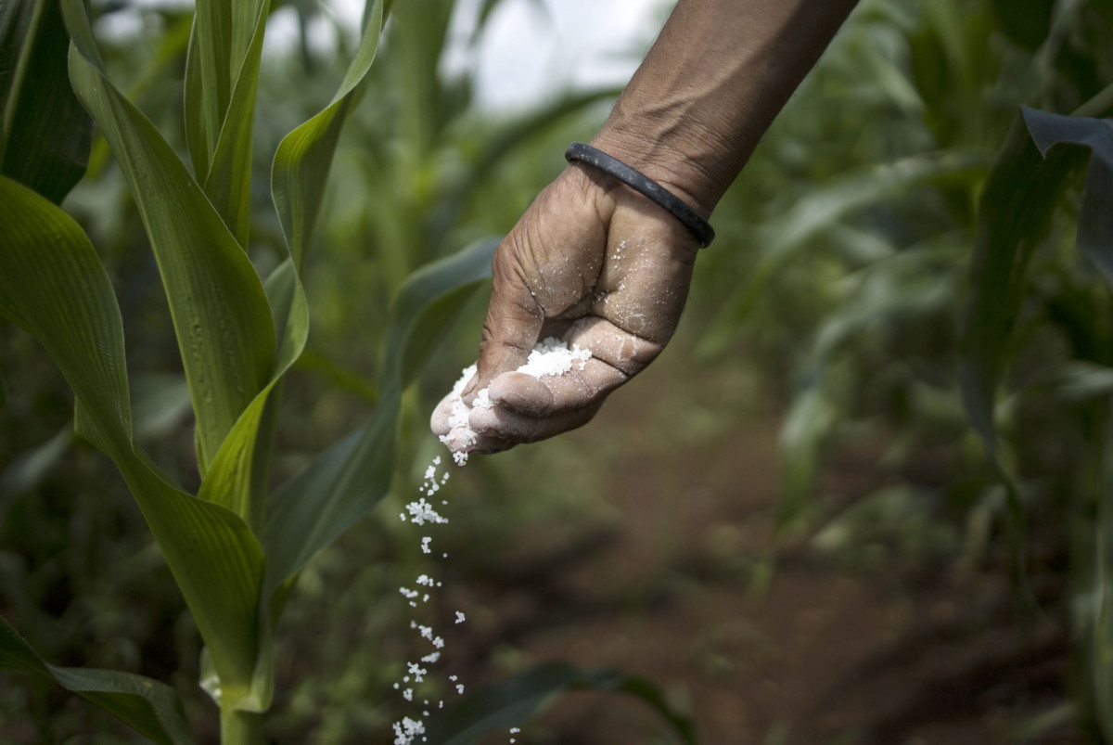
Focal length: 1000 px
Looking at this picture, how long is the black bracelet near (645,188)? 0.068 m
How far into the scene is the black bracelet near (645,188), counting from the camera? 0.401 m
